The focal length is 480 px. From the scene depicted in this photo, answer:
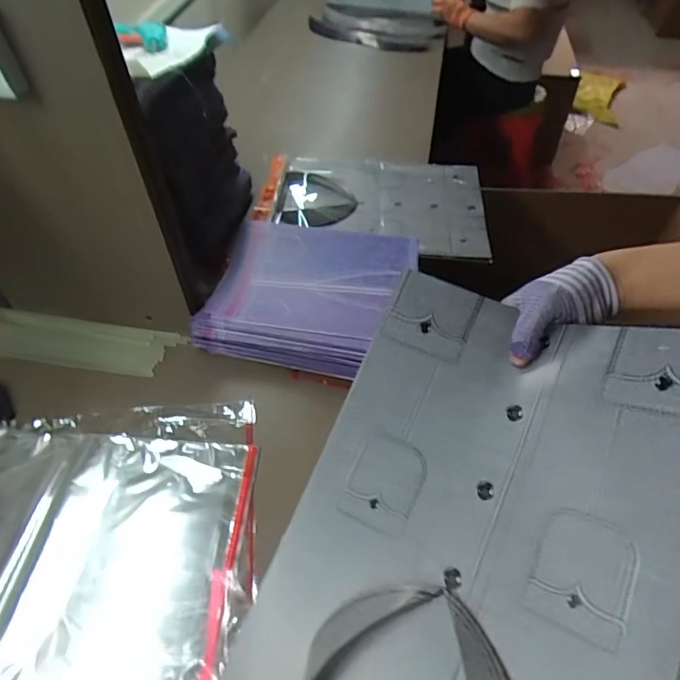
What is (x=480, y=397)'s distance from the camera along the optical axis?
41.7 cm

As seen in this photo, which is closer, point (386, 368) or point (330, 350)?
point (386, 368)

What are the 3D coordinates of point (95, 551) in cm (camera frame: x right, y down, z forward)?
(-26.8, 23.2, 53.0)

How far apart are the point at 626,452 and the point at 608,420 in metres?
0.026

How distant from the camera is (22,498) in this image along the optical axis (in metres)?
0.564

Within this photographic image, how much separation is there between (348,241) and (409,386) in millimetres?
395

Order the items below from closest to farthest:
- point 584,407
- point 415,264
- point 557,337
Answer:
point 584,407 < point 557,337 < point 415,264

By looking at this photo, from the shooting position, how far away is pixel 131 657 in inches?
18.43

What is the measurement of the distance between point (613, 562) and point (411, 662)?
157mm

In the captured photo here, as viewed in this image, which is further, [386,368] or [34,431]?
[34,431]

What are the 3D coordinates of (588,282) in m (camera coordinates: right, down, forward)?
(0.213, -0.050, 0.415)

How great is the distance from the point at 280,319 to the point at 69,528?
35.2 cm

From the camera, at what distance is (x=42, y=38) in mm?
425

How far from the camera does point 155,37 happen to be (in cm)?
74.1

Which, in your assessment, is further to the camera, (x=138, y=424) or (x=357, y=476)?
(x=138, y=424)

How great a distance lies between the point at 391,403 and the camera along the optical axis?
1.415ft

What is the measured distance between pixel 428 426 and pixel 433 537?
0.090m

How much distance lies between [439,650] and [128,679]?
1.020 ft

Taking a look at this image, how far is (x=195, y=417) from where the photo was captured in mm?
634

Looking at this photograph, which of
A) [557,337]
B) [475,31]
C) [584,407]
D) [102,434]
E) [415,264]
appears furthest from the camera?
[475,31]

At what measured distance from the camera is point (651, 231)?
1.126 meters

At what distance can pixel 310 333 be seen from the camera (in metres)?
0.652

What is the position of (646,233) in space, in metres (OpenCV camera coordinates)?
(0.715, -0.248, 1.129)
